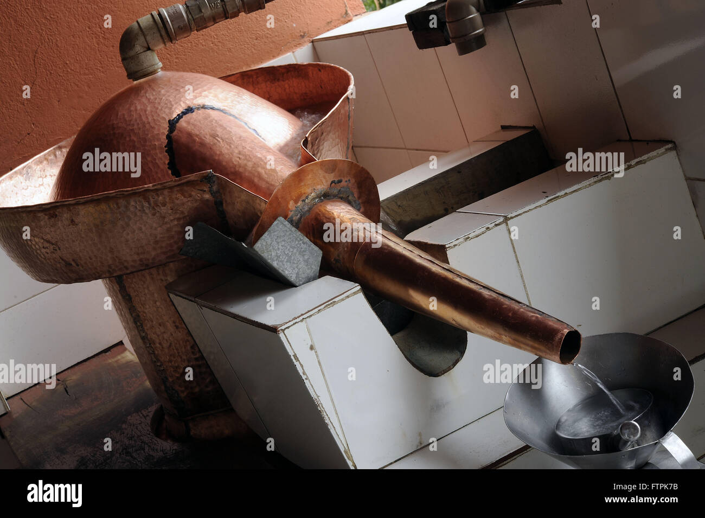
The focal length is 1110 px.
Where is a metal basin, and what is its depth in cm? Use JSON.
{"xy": [615, 375], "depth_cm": 147.4}
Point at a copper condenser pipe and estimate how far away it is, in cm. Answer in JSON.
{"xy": [432, 284], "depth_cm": 147.3}
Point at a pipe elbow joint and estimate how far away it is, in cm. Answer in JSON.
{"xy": [140, 50], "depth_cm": 185.1}
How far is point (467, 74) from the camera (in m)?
2.358
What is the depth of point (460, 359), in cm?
164.8
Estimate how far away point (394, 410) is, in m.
1.593
